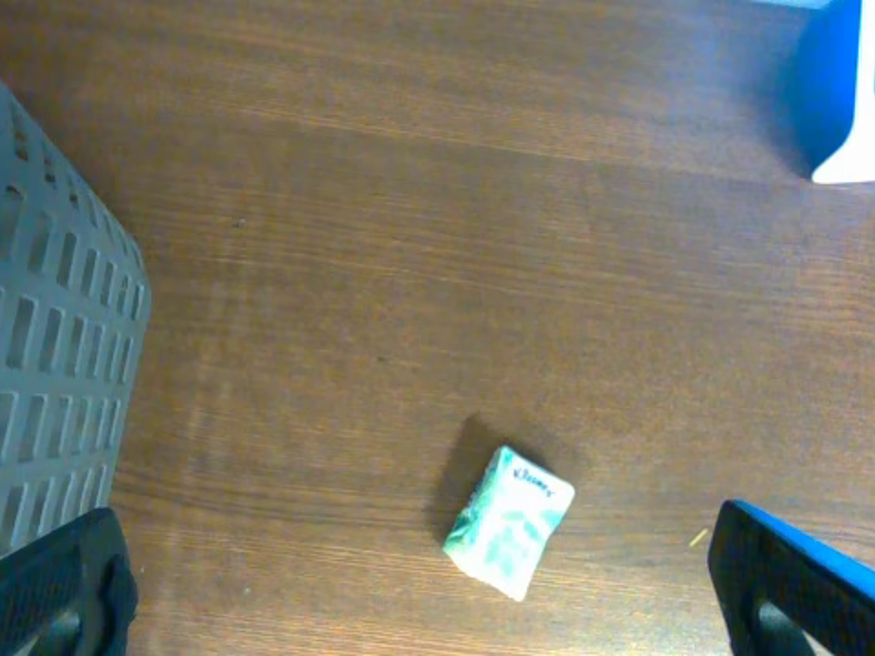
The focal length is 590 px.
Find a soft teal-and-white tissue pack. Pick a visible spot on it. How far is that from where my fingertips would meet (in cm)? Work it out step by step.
Where the fingertips would meet: at (417, 539), depth: about 9.5 cm
Soft teal-and-white tissue pack: at (516, 509), depth: about 35.6 cm
Ahead = object depth - fingertip depth = 35.6 - 9.5 = 26.1 cm
Right of the fingertips: about 5.7 cm
Down from the fingertips: about 7.4 cm
Total distance = sqrt(ahead^2 + right^2 + down^2) = sqrt(26.1^2 + 5.7^2 + 7.4^2) = 27.7 cm
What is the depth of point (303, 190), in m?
0.418
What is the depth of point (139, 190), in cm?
41.4
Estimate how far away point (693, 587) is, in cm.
37.9
